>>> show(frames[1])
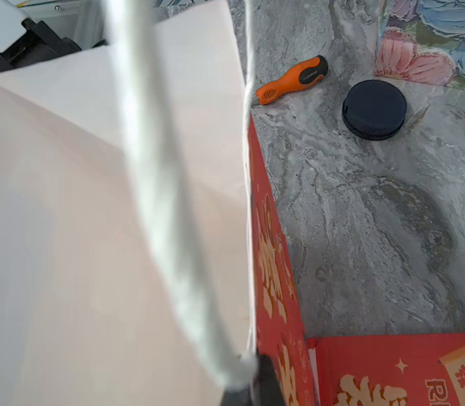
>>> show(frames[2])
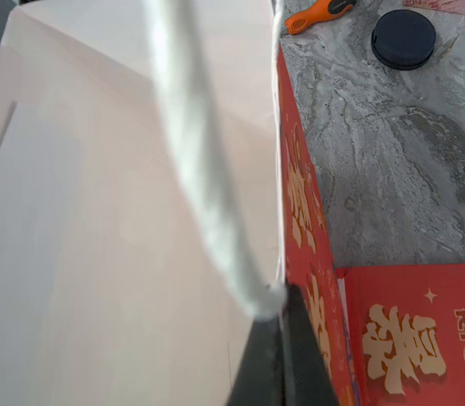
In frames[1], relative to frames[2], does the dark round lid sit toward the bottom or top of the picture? bottom
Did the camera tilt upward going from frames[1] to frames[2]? no
